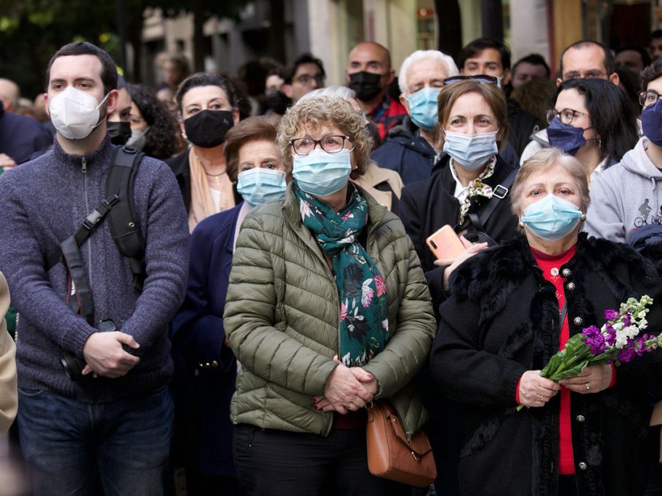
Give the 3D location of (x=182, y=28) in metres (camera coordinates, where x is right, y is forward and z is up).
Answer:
(-5.19, 36.51, 7.69)

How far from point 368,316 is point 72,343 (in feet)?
4.16

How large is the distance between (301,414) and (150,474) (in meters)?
0.89

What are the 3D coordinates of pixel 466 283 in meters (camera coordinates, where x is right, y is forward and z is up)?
(0.58, 4.50, -0.15)

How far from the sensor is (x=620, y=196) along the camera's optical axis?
521 cm

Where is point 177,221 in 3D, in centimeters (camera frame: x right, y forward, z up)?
(-71, 481, 12)

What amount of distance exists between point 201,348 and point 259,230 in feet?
3.28

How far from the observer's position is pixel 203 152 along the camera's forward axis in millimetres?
6547

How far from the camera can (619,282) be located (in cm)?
440

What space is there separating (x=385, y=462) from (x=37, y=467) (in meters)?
1.55

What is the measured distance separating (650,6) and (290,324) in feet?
34.7

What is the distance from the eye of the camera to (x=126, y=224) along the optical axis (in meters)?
4.65

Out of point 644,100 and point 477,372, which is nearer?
point 477,372

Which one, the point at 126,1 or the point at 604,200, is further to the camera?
the point at 126,1

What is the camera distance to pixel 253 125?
560cm

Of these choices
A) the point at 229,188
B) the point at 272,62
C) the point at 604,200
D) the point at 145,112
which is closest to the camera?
the point at 604,200

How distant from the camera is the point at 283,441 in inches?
172

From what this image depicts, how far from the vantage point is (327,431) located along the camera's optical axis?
4336 mm

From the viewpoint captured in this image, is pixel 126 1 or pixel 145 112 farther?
pixel 126 1

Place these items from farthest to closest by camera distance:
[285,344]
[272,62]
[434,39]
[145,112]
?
1. [434,39]
2. [272,62]
3. [145,112]
4. [285,344]

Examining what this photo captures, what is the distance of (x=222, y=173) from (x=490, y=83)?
178cm

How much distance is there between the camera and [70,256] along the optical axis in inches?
180

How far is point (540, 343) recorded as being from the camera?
435 cm
